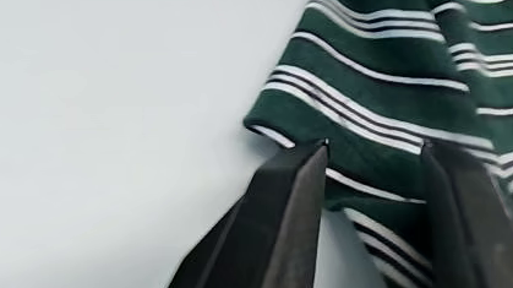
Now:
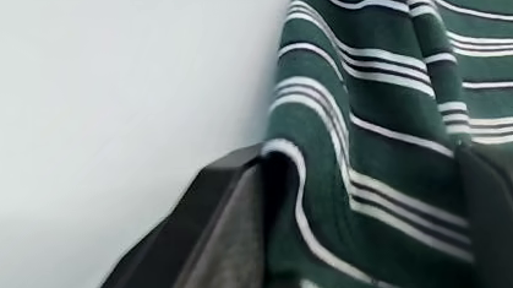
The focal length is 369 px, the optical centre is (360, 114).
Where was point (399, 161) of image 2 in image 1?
[423, 99]
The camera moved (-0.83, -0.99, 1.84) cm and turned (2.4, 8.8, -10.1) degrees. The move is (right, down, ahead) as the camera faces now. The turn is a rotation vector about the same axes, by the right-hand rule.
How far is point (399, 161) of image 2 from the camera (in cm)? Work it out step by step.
Same point in image 1: (423, 99)
Lens distortion: small
Without the rotation = (423, 99) rotated by (-2.4, -8.8, 10.1) degrees = (366, 121)
Disparity in y = 121 - 161 = -40 px
Pixels from centre = 121 - 114 = 7 px
Depth = (focal length * move down - pixels from centre * move ahead) / disparity = (369 * (-0.99) - 7 * 1.84) / (-40) = (-365.31 - 12.88) / (-40) = -378.19 / (-40) = 9.5 cm
